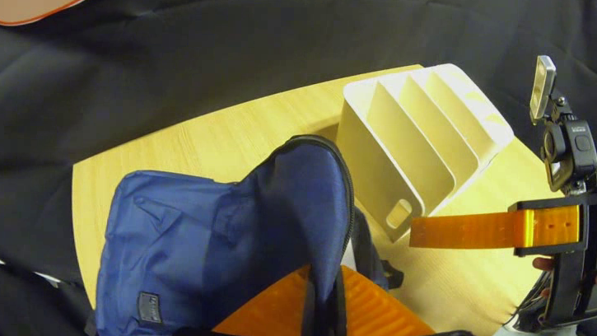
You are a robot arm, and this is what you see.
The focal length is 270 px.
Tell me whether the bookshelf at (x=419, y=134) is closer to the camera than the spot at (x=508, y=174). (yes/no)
yes
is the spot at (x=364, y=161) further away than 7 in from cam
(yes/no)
yes
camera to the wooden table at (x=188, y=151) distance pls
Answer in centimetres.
About 54.5 cm.
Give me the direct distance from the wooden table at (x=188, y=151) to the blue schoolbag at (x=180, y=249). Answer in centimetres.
Estimated: 30.2 cm.
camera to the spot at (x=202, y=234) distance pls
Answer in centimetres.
The camera is 33.6 cm from the spot at (x=202, y=234).
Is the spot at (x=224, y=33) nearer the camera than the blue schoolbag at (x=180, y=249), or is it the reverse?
The blue schoolbag at (x=180, y=249) is nearer.
